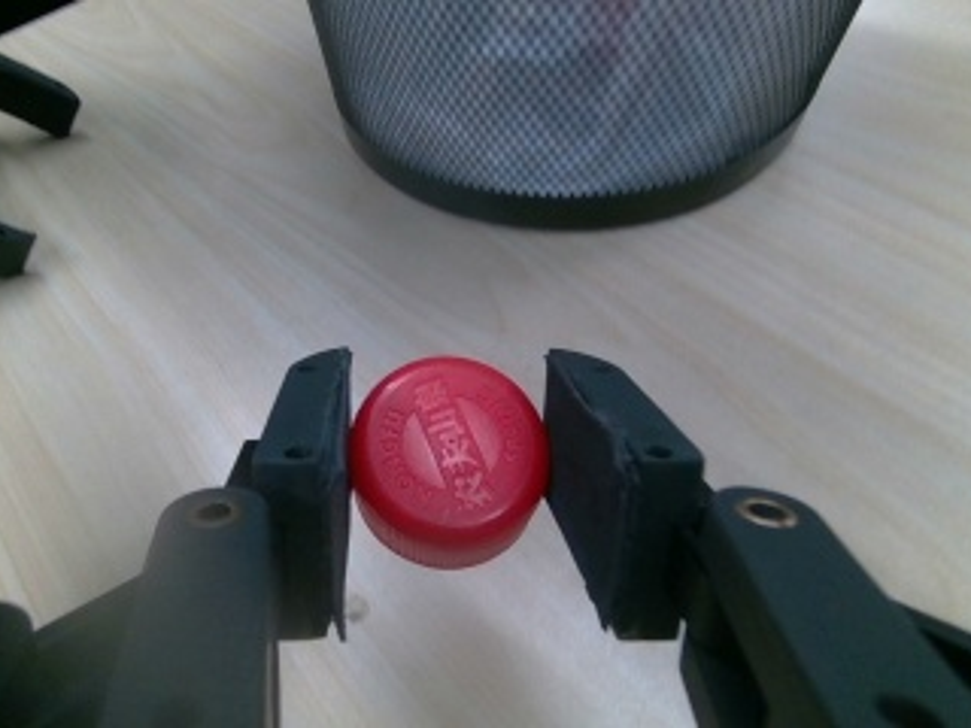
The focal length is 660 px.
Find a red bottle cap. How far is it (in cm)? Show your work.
Location: (450, 459)
Endpoints: (449, 356), (449, 568)
Size in pixels = 568 - 356 = 212 px
Physical size ≈ 3.0 cm
Depth = focal length × physical size / size in pixels = 660 × 3.0 / 212 = 9.3 cm
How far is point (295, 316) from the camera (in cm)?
22.4
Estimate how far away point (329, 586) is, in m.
0.076
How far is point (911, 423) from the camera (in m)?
0.171
